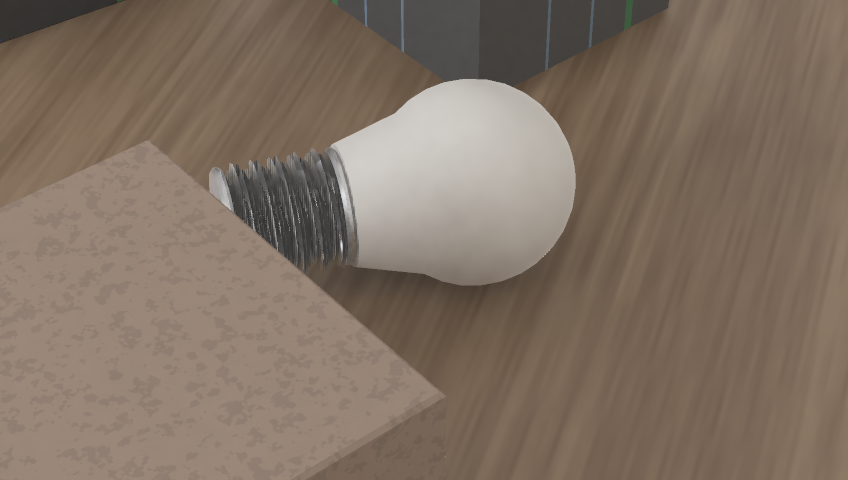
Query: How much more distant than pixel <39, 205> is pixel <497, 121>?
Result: 2 in, approximately.
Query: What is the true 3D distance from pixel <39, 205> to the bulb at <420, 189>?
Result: They're about 3 in apart.
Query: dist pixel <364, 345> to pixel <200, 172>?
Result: Looks like 6 in.
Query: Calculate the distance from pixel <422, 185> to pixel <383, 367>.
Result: roughly 4 in
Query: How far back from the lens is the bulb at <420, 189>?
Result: 15 in.
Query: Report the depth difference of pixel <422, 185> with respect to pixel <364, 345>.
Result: 3 in behind.
